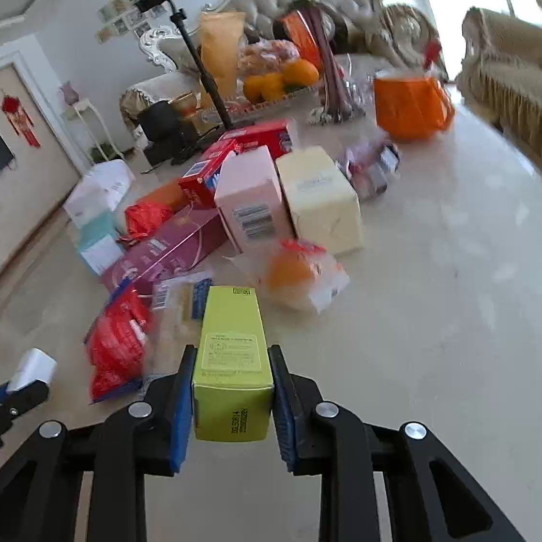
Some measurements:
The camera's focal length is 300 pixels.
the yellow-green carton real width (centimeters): 2.6
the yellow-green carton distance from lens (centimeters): 9.7
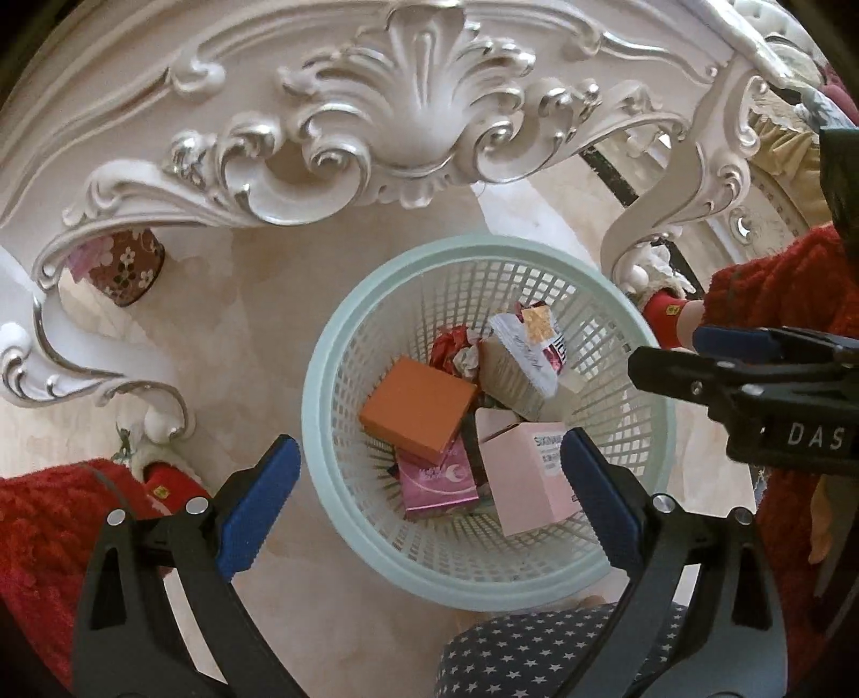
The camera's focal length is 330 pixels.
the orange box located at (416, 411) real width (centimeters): 7.2
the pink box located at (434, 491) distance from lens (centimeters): 23.0
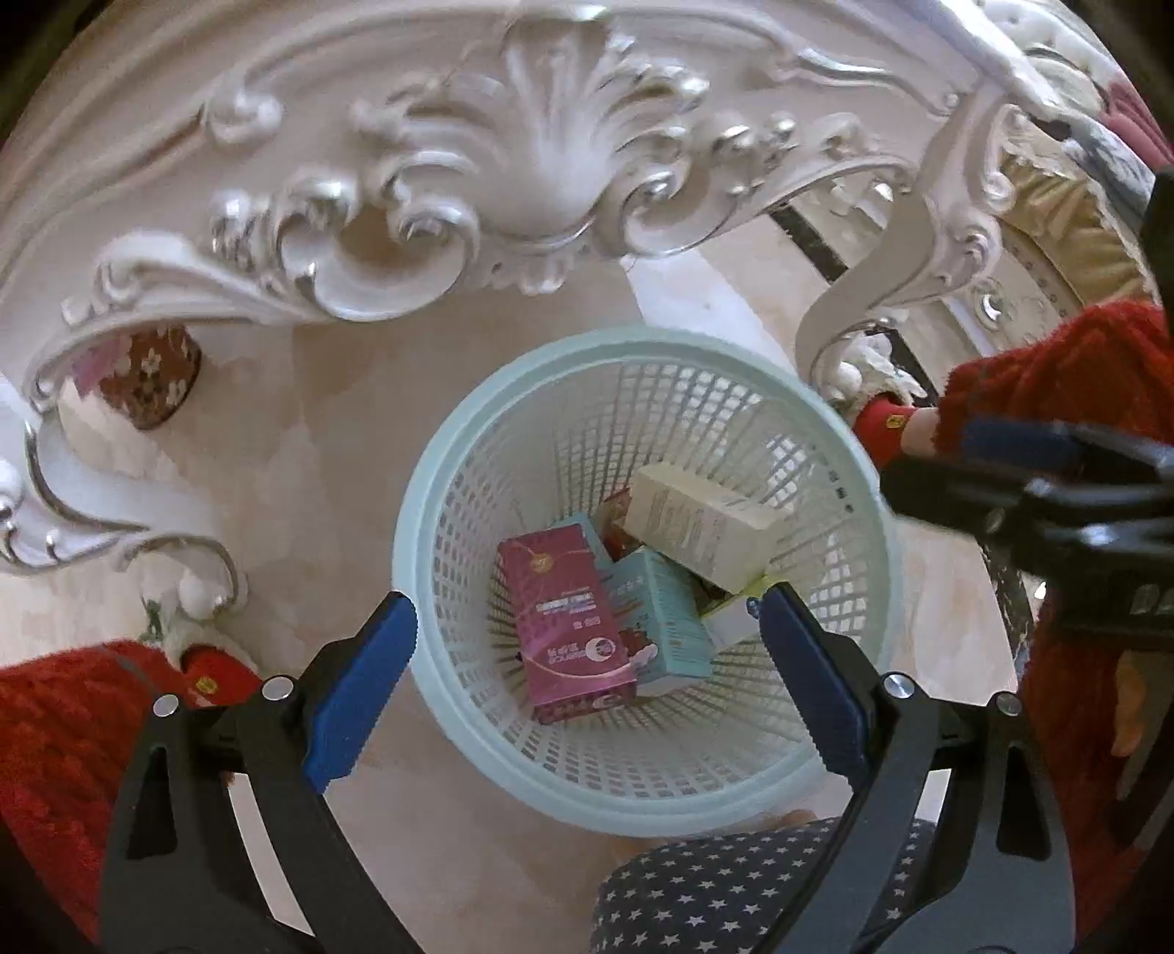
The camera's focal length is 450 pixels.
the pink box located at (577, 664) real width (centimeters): 5.6
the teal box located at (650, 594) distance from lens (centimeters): 26.5
